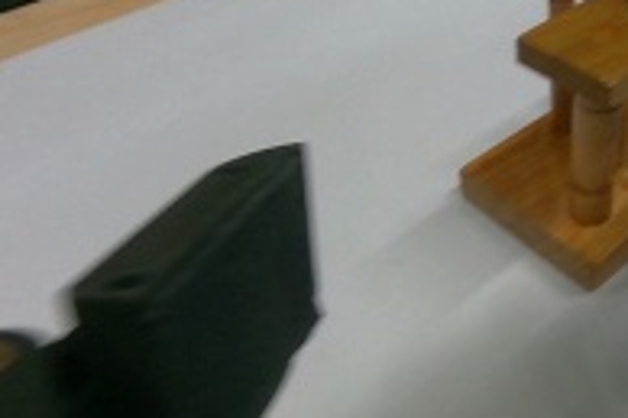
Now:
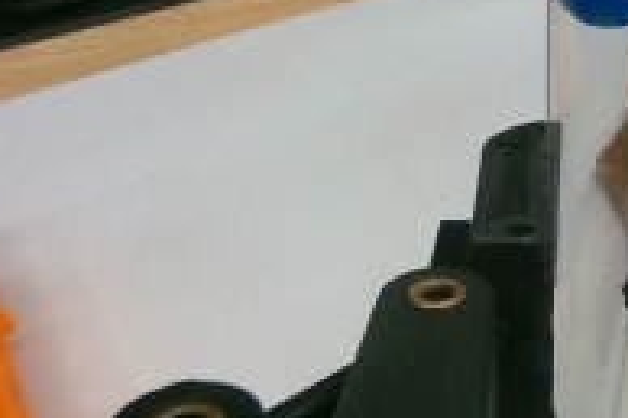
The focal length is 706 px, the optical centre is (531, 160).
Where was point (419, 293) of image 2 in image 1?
on the gripper
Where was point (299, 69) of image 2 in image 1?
[125, 80]
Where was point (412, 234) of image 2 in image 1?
hidden
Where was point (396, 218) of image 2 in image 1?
hidden
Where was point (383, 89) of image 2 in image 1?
[225, 96]
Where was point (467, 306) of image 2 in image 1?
on the gripper
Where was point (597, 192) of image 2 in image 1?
moved
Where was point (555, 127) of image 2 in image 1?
on the gripper
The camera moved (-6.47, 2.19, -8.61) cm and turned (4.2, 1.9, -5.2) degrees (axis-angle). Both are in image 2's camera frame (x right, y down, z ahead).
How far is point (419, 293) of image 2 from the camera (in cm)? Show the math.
In image 1: it moves with the camera, so can't triangulate
Depth ≈ 7.4 cm
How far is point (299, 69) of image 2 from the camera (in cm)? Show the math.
In image 1: (125, 80)
Lens distortion: small
Corrected for the turn = (125, 80) rotated by (-4.2, -1.9, 5.2) degrees = (103, 93)
Disparity in x = 103 − 299 = -196 px
Pixels from centre = 103 − 531 = -428 px
Depth = (focal length × move right − pixels from centre × move ahead) / disparity = (706 × (-6.47) − (-428) × (-8.61)) / (-196) = (-4567.82 − 3685.08) / (-196) = -8252.9 / (-196) = 42.1 cm
